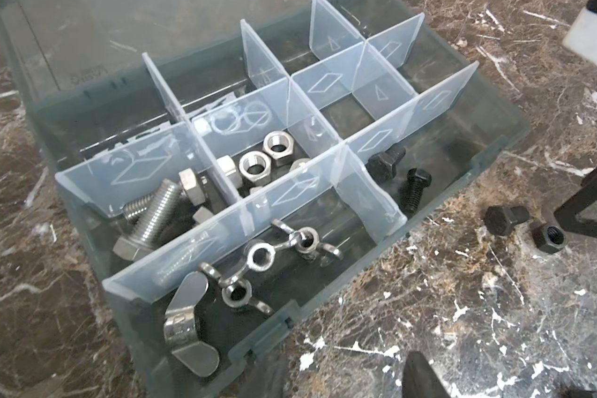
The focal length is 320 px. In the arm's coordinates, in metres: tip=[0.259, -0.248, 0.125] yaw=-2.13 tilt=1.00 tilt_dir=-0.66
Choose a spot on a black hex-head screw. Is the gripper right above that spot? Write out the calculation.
Black hex-head screw: at (419, 181)
Spot straight below the gripper: (313, 376)
Gap right in the picture ≈ 0.077 m
Gap up in the picture ≈ 0.127 m
Picture right, in the arm's axes = (cos(yaw), sin(yaw)) = (cos(-2.13), sin(-2.13)) = (-0.531, -0.848)
Picture up, in the arm's axes = (-sin(yaw), cos(yaw)) = (0.848, -0.531)
Move = gap right × picture right + gap up × picture up = 0.077 × (-0.531, -0.848) + 0.127 × (0.848, -0.531) = (0.067, -0.133) m
New position = tip + move = (0.259, -0.248) + (0.067, -0.133) = (0.326, -0.381) m
Length of the move = √(0.067² + (-0.133)²) = 0.149 m
Lined up (within 0.02 m)? 0.149 ≥ 0.02, so no
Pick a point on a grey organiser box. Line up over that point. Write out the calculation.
Grey organiser box: at (125, 54)
Spot straight below the gripper: (313, 376)
Gap right in the picture ≈ -0.179 m
Gap up in the picture ≈ 0.235 m
Picture right, in the arm's axes = (cos(yaw), sin(yaw)) = (cos(-2.13), sin(-2.13)) = (-0.531, -0.848)
Picture up, in the arm's axes = (-sin(yaw), cos(yaw)) = (0.848, -0.531)
Move = gap right × picture right + gap up × picture up = -0.179 × (-0.531, -0.848) + 0.235 × (0.848, -0.531) = (0.294, 0.027) m
New position = tip + move = (0.259, -0.248) + (0.294, 0.027) = (0.553, -0.221) m
Length of the move = √(0.294² + 0.027²) = 0.295 m
Lined up before the move (within 0.02 m)? 0.295 ≥ 0.02, so no
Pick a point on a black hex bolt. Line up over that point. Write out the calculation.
Black hex bolt: at (500, 218)
Spot straight below the gripper: (313, 376)
Gap right in the picture ≈ 0.144 m
Gap up in the picture ≈ 0.104 m
Picture right, in the arm's axes = (cos(yaw), sin(yaw)) = (cos(-2.13), sin(-2.13)) = (-0.531, -0.848)
Picture up, in the arm's axes = (-sin(yaw), cos(yaw)) = (0.848, -0.531)
Move = gap right × picture right + gap up × picture up = 0.144 × (-0.531, -0.848) + 0.104 × (0.848, -0.531) = (0.012, -0.177) m
New position = tip + move = (0.259, -0.248) + (0.012, -0.177) = (0.271, -0.425) m
Length of the move = √(0.012² + (-0.177)²) = 0.177 m
Lined up before the move (within 0.02 m)? 0.177 ≥ 0.02, so no
